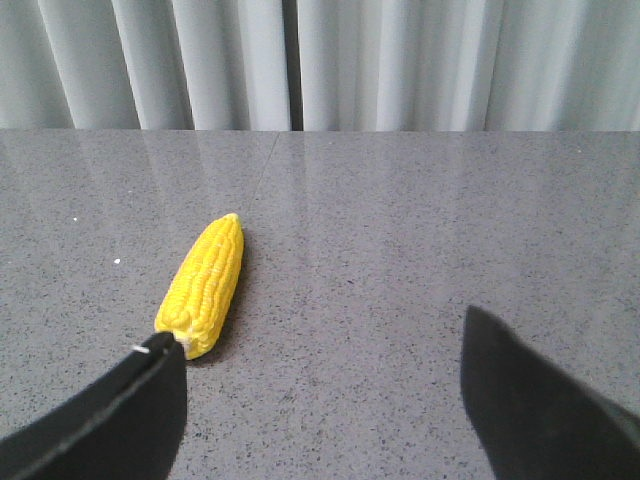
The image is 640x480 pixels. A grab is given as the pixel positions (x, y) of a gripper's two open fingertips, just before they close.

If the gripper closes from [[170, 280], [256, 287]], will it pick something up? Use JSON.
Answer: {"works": true}

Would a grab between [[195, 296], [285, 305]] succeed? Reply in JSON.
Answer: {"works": false, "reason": "finger_hits_object"}

